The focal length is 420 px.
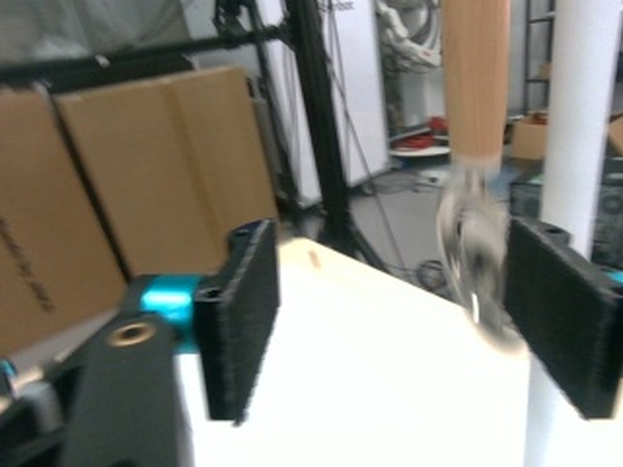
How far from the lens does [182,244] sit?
2010 millimetres

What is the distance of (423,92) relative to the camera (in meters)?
3.148

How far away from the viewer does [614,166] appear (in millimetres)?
1502

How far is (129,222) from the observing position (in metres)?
1.868

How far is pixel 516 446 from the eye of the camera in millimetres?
335

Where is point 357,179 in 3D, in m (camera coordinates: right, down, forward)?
(0.299, -0.345, 2.706)

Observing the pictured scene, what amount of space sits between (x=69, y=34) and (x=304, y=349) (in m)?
2.509

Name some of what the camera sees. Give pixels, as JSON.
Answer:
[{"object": "plain wooden handle", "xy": [476, 74]}]

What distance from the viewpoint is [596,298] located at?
0.209ft

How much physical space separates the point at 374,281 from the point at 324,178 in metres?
0.969

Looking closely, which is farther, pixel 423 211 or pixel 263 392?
pixel 423 211

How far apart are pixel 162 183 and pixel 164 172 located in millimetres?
52

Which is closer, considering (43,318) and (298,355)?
(298,355)

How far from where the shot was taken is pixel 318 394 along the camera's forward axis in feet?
1.477

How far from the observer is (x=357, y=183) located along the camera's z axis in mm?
2716

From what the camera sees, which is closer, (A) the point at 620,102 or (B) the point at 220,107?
(B) the point at 220,107

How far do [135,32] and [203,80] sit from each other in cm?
94.2

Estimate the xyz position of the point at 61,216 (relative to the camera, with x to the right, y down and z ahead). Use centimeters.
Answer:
(-99.0, -6.6, 176.3)
